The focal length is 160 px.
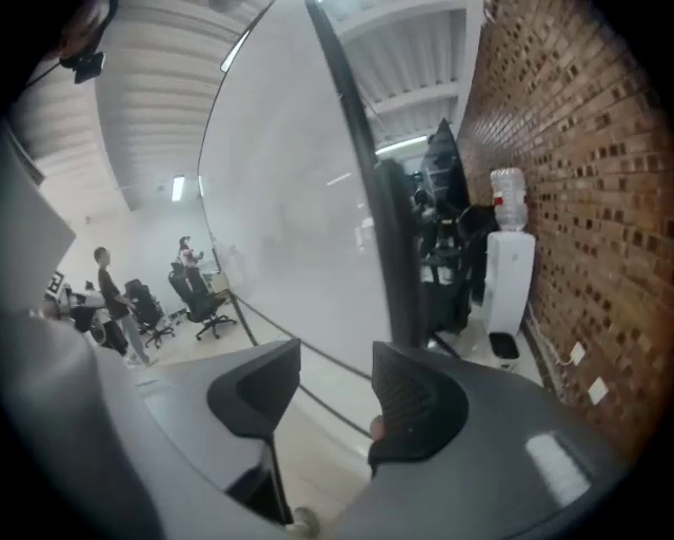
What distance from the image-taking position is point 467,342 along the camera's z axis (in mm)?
1021

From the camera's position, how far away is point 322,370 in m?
1.121

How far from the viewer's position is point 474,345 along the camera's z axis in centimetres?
95.2

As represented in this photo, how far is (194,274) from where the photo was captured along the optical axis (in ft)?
8.676

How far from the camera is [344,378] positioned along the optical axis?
1.026m

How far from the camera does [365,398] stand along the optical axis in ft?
2.783

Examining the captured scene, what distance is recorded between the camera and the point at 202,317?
172.5 centimetres

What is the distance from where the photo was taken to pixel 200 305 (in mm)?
1700

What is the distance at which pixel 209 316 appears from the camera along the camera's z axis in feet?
6.121
